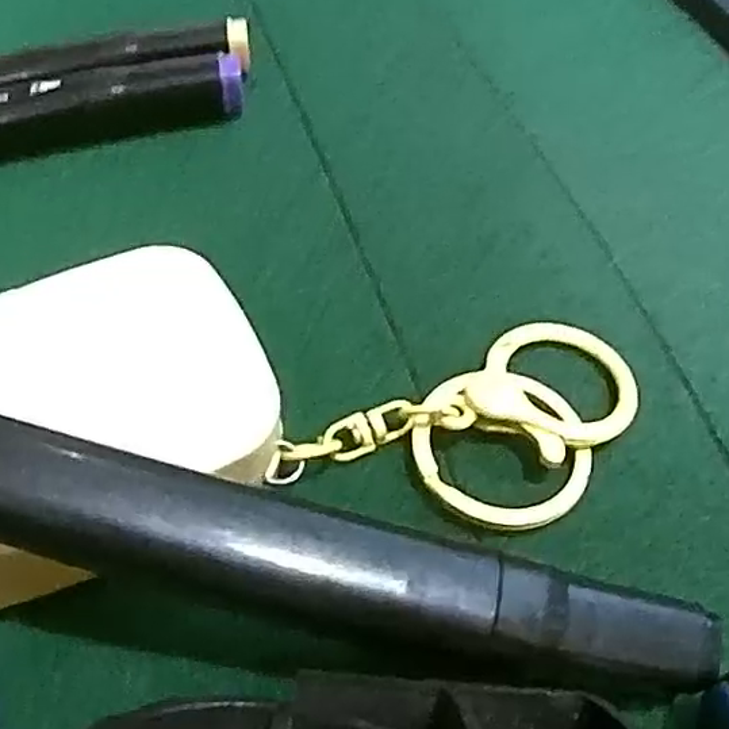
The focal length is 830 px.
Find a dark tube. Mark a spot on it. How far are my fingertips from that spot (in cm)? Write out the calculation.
Where the fingertips would meet: at (354, 661), depth ≈ 12.9 cm
Dark tube: at (84, 505), depth ≈ 9.6 cm
Forward = object depth - fingertip depth = 9.6 - 12.9 = -3.3 cm
Right of the fingertips ≈ -3.3 cm
Down from the fingertips ≈ -2.8 cm
Total distance = sqrt(forward^2 + right^2 + down^2) = sqrt((-3.3)^2 + (-3.3)^2 + (-2.8)^2) = 5.4 cm
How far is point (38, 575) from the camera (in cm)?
11.3
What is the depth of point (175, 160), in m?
0.178
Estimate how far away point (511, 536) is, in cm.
12.9
